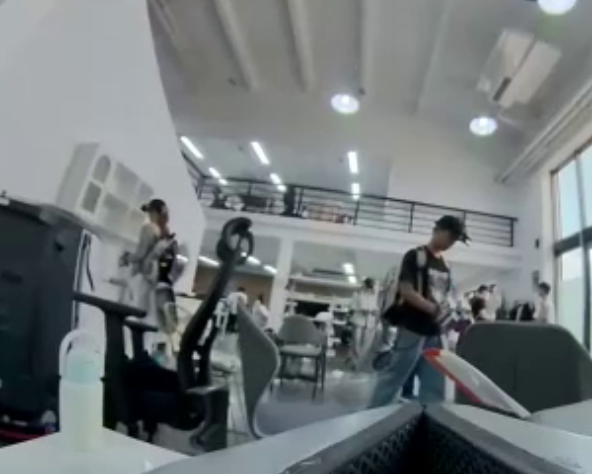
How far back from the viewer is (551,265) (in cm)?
391.0

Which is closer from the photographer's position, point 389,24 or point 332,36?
point 389,24

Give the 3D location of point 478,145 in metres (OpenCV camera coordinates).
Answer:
(3.709, -2.068, 5.370)

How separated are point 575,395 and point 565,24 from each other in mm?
5160

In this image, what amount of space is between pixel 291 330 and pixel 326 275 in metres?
3.361

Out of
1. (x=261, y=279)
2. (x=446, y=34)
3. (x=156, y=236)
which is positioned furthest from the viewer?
(x=261, y=279)

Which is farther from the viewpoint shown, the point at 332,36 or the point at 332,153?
the point at 332,153

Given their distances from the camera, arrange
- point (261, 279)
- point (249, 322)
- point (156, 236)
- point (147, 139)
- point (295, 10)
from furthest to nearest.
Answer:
point (261, 279) → point (295, 10) → point (147, 139) → point (156, 236) → point (249, 322)

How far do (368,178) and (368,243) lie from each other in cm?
142.7

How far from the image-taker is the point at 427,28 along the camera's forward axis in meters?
4.042

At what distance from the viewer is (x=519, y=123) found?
4.406m

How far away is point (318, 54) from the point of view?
5.358 metres

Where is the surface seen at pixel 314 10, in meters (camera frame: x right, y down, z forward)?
(0.042, -3.803, 4.562)

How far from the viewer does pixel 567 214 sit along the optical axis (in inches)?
149.84

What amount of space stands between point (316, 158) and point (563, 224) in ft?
16.685

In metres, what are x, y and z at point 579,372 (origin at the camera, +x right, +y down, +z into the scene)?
(0.594, 0.307, 0.412)

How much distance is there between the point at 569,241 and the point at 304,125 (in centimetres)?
562.0

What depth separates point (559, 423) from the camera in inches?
4.67

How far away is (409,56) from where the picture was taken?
4633 mm

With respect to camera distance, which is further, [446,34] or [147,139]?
[446,34]

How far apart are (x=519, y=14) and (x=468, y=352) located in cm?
502.4

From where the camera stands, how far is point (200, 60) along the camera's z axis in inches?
225.89

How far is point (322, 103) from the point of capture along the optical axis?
6.073m
